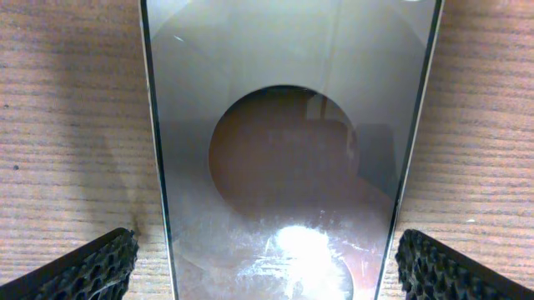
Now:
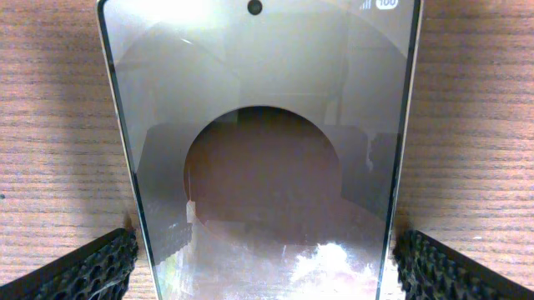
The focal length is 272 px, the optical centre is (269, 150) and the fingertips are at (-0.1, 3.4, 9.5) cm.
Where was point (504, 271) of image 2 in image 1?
[491, 252]
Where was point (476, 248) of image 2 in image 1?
[468, 231]
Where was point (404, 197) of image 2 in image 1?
[411, 180]
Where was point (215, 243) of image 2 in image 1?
[234, 219]
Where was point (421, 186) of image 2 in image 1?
[424, 170]
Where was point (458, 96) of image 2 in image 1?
[463, 88]
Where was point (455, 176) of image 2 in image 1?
[455, 162]
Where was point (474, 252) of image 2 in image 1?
[467, 234]
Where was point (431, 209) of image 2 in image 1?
[432, 192]
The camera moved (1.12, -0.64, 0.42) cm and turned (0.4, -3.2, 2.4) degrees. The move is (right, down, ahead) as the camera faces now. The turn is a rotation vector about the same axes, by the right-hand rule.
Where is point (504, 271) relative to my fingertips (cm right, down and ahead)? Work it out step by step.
In image 1: (491, 252)
Lens distortion: small
With the camera's turn undone = (491, 252) rotated by (-0.4, 3.2, -2.4) degrees = (523, 249)
Shift in y = 249 − 271 = -22 px
Pixels from centre = 249 − 150 = 99 px
Depth = (focal length × move down − pixels from centre × move ahead) ÷ shift = (272 × (-0.64) − 99 × 0.42) ÷ (-22) = (-174.08 − 41.58) ÷ (-22) = -215.66 ÷ (-22) = 9.8 cm
Right of the camera = (x − centre x) × depth ÷ focal length = (504 − 269) × 9.8 ÷ 272 = 8.5 cm
Down from the camera = (y − centre y) × depth ÷ focal length = (271 − 150) × 9.8 ÷ 272 = 4.4 cm
Offset = (right, down, depth) − fingertips = (8.5, 4.4, 9.8) − (-0.1, 3.4, 9.5) = (8.6, 1.0, 0.3) cm
Is that point where the fingertips would close? no
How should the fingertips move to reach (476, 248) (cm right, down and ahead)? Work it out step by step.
In image 1: (468, 231)
Lens distortion: small
With the camera's turn undone = (468, 231) rotated by (-0.4, 3.2, -2.4) degrees = (496, 228)
Shift in x = 496 − 476 = 20 px
Pixels from centre = 496 − 269 = 227 px
Depth = (focal length × move right − pixels from centre × move ahead) ÷ shift = (272 × 1.12 − 227 × 0.42) ÷ 20 = (304.64 − 95.34) ÷ 20 = 209.3 ÷ 20 = 10.5 cm
Right of the camera ≈ 8.1 cm
Down from the camera ≈ 3.9 cm
Offset = (right, down, depth) − fingertips = (8.1, 3.9, 10.5) − (-0.1, 3.4, 9.5) = (8.2, 0.5, 1.0) cm
Is that point where the fingertips would close? no
